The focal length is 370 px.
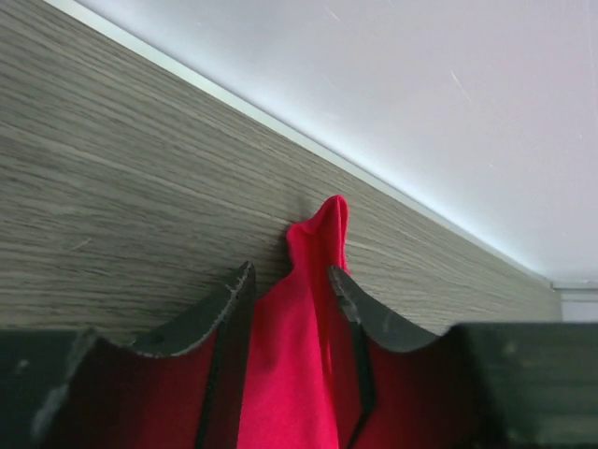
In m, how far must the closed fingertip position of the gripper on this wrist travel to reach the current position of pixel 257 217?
0.028

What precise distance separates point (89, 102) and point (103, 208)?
3.4cm

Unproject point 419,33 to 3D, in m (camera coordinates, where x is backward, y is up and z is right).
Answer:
(-0.129, 0.069, 0.042)

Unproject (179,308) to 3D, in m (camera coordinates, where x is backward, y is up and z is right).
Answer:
(-0.129, -0.029, -0.042)

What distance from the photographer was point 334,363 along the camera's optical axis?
0.112 metres

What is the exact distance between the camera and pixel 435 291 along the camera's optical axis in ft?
0.871

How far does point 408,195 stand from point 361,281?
0.084m

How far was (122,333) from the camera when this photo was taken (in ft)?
0.376

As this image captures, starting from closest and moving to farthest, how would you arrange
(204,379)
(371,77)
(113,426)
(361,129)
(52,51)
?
(113,426) → (204,379) → (52,51) → (371,77) → (361,129)

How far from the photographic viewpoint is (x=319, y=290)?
16.1 cm

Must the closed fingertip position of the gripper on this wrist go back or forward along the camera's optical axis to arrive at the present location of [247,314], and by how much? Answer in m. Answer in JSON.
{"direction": "back", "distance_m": 0.032}

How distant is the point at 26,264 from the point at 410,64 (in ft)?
0.484

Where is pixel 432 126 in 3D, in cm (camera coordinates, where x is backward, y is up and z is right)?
(-18.6, 5.1, 6.7)

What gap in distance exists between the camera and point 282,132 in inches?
6.95

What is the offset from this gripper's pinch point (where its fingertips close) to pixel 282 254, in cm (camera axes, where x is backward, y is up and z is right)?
(-1.6, 0.6, -0.4)

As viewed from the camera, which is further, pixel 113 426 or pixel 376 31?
pixel 376 31

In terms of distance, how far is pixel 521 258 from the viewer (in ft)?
1.375

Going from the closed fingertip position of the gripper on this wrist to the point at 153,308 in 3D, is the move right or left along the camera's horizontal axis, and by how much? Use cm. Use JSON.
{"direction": "left", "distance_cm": 4.6}

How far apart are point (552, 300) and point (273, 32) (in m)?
0.552

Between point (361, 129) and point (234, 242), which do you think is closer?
point (234, 242)

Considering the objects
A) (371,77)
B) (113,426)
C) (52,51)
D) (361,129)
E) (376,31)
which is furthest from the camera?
(361,129)

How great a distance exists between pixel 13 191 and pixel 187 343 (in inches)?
2.79

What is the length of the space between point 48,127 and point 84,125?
10 mm

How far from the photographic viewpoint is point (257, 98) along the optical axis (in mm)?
169

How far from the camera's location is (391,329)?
0.267 feet

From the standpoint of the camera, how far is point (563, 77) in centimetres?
14.3

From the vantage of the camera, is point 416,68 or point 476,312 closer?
point 416,68
